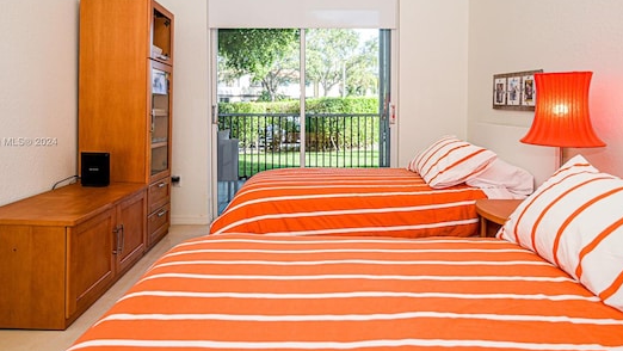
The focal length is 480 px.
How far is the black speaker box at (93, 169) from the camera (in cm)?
332.4
